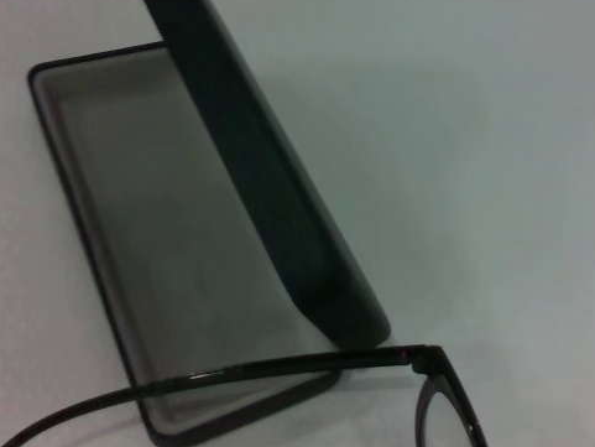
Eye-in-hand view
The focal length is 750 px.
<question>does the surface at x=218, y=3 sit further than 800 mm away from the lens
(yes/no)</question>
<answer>no</answer>
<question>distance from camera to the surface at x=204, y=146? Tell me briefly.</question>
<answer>The camera is separated from the surface at x=204, y=146 by 297 mm.</answer>
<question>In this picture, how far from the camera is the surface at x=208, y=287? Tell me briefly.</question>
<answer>The surface at x=208, y=287 is at a depth of 265 mm.</answer>
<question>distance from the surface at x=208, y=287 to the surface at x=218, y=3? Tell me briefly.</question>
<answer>The distance from the surface at x=208, y=287 to the surface at x=218, y=3 is 154 mm.</answer>
